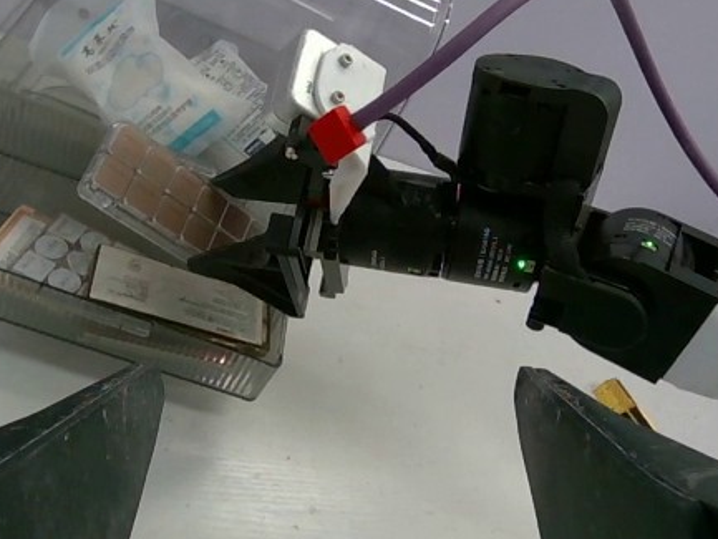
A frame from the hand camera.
<question>I'd like to know the distance between the point at <88, 88> and the palette at <164, 193>.
[a] 8.3 centimetres
[b] 11.8 centimetres</question>
<answer>[b]</answer>
<question>Is it the case that the point at <237, 78> lies farther from the camera than the point at <431, 309>?
[a] No
[b] Yes</question>
<answer>[a]</answer>
<question>Can you tell how far the point at <223, 75> is from the camera?
[a] 49.7 centimetres
[b] 22.9 centimetres</question>
<answer>[a]</answer>
<question>Which lies at a shorter distance from the camera: the point at <635, 463> or the palette at <164, 193>?
[a] the palette at <164, 193>
[b] the point at <635, 463></question>
<answer>[b]</answer>
<question>Could you estimate how far the point at <584, 294> is from the camera?
[a] 58.7 centimetres
[b] 30.1 centimetres
[c] 15.5 centimetres
[d] 7.9 centimetres</question>
<answer>[b]</answer>
<question>how far is it the point at <584, 294> to the point at <223, 75>
[a] 53.9 centimetres
[b] 32.5 centimetres</question>
<answer>[b]</answer>
<question>What depth does the camera see the point at <88, 88> at?
[a] 45.2 centimetres
[b] 71.3 centimetres</question>
<answer>[a]</answer>
<question>Say how far the point at <237, 78> is from the point at <431, 309>.
[a] 15.1 centimetres
[b] 32.1 centimetres</question>
<answer>[b]</answer>
